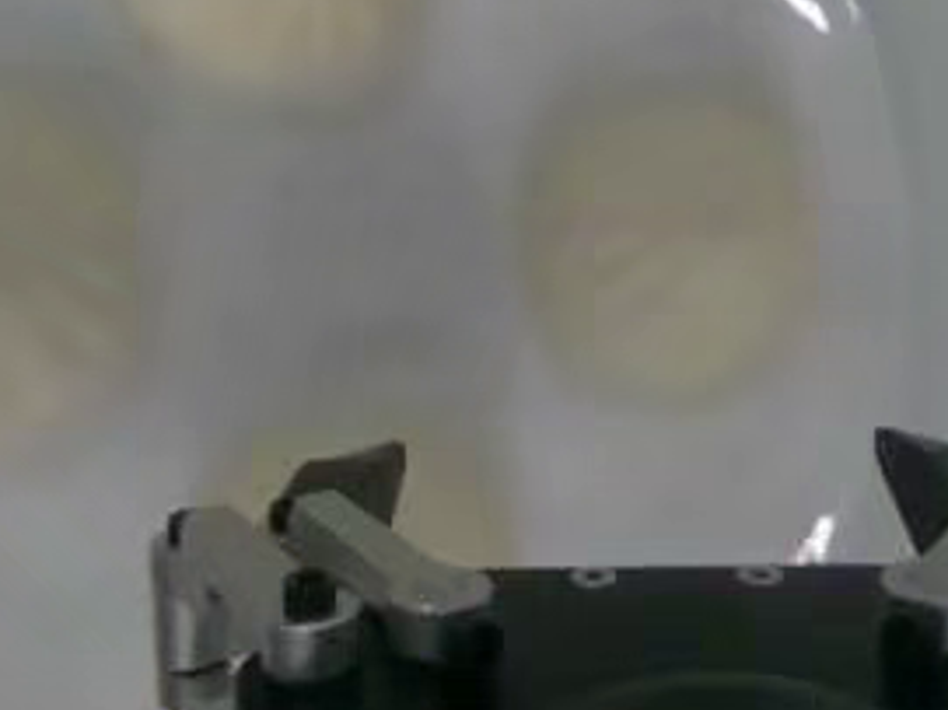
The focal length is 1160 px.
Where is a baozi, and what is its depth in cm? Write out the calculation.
Position in the image: (673, 239)
Edges: (668, 96), (668, 393)
Apparent span = 393 - 96 = 297 px
True span: about 8.1 cm
Depth = focal length * true span / apparent span = 1160 * 8.1 / 297 = 31.6 cm
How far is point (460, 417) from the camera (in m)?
0.292
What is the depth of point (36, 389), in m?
0.253
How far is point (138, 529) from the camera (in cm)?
26.0
